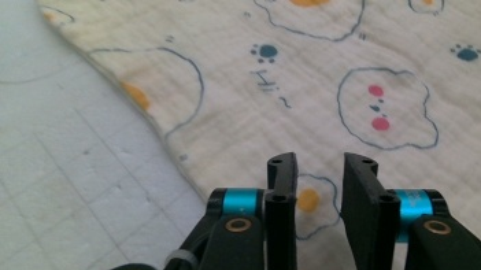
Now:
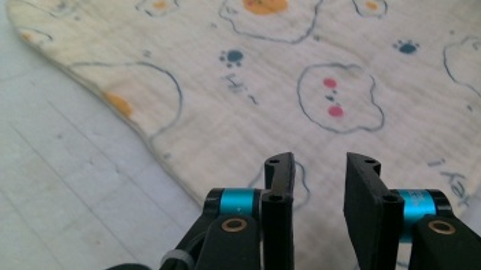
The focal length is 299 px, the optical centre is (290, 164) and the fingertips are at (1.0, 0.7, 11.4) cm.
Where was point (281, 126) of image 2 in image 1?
[315, 136]
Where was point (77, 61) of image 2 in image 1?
[97, 47]
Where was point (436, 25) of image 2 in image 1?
out of view
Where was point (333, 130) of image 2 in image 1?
[376, 146]
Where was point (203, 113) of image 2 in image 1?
[226, 110]
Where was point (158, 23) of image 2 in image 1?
[186, 9]
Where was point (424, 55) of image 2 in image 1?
out of view
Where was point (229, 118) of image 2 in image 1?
[255, 120]
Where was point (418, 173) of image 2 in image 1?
[477, 202]
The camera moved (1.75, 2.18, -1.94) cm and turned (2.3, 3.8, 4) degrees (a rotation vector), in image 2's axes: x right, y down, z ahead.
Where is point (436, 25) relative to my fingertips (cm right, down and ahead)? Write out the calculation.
Same point in image 1: out of view, so can't triangulate
Depth ≈ 22.2 cm
Right of the camera ≈ 11.0 cm
Down from the camera ≈ -10.5 cm
Offset = (right, down, depth) - fingertips = (11.0, -10.5, 22.2) - (1.0, 0.7, 11.4) = (10.0, -11.2, 10.8) cm
Would closing now pinch that exact spot? no
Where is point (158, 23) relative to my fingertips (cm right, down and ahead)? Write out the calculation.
Same point in image 1: (186, 9)
Lens distortion: small
With the camera's turn undone = (186, 9) rotated by (-2.3, -3.8, -4) degrees = (155, 28)
Shift in y = 28 - 23 = 5 px, too small to triangulate
Depth ≈ 20.2 cm
Right of the camera ≈ -9.1 cm
Down from the camera ≈ -9.6 cm
Offset = (right, down, depth) - fingertips = (-9.1, -9.6, 20.2) - (1.0, 0.7, 11.4) = (-10.1, -10.3, 8.8) cm
Would closing now pinch that exact spot? no
